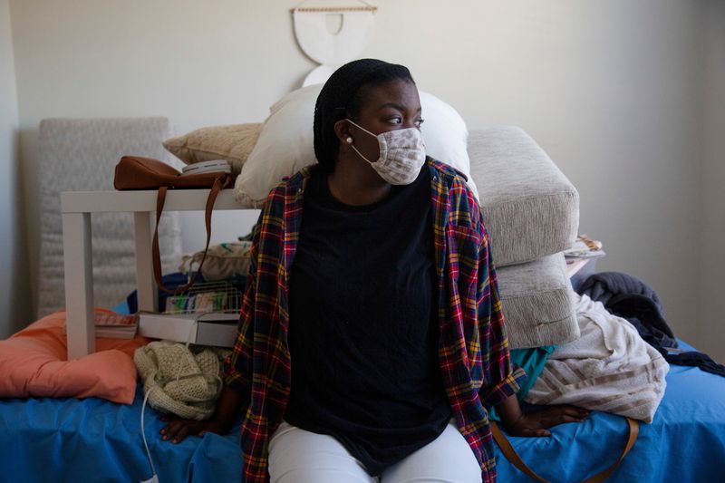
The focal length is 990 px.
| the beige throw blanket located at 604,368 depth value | 223 centimetres |
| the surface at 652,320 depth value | 260 centimetres |
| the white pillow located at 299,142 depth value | 226 centimetres |
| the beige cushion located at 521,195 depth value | 227 centimetres |
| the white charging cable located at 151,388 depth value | 227 centimetres |
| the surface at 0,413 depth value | 224 centimetres |
